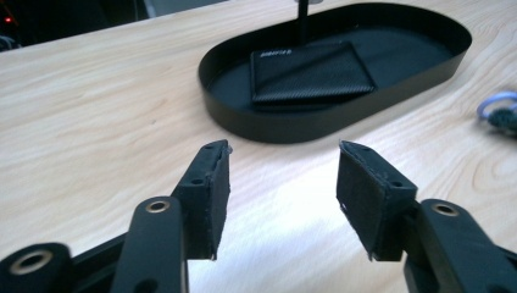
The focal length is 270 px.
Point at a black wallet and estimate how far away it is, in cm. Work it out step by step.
Position in the image: (311, 75)
Edge pixels: (251, 80), (366, 70)
Span in the image = √((366 - 251)² + (80 - 70)²) = 115 px
Real span ≈ 10.9 cm
Distance = focal length · real span / span in the image = 270 · 10.9 / 115 = 25.6 cm
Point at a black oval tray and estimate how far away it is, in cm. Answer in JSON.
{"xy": [411, 44], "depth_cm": 32.3}
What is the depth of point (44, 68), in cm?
32.2
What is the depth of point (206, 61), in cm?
26.3
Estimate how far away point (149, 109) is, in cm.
25.7
